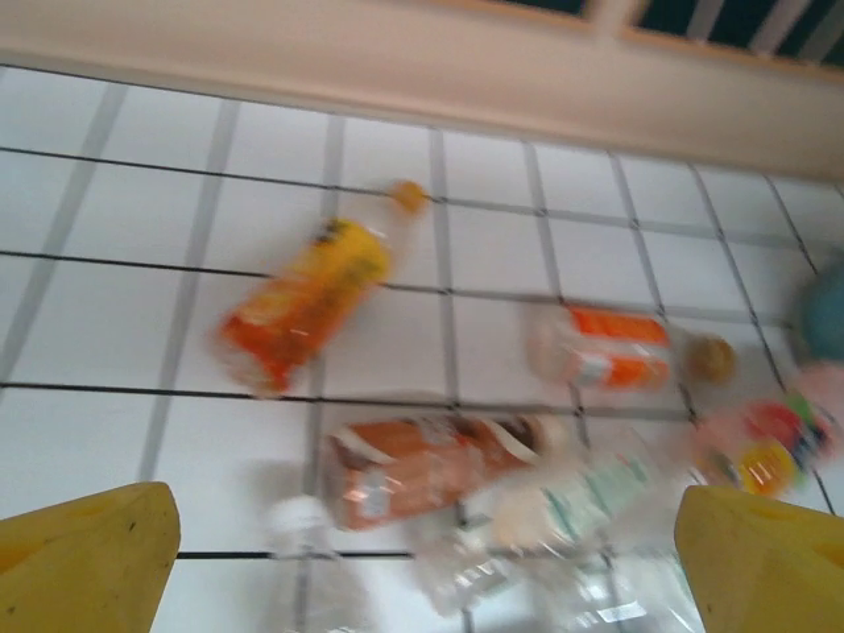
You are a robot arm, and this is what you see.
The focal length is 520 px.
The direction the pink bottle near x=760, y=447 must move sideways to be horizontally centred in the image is left.
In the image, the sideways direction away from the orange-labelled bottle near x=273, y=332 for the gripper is right.
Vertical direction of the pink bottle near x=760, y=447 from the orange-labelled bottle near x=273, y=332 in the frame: down
